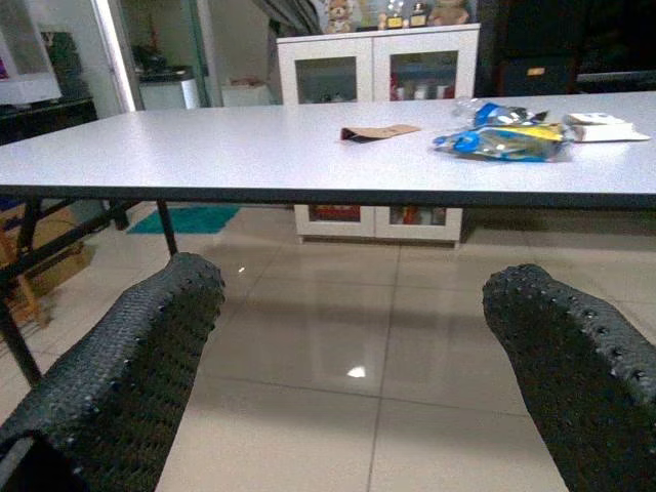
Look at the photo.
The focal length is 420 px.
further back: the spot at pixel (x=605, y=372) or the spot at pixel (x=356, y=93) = spot at pixel (x=356, y=93)
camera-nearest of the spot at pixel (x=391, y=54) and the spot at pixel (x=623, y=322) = spot at pixel (x=623, y=322)
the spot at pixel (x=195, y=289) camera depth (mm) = 82
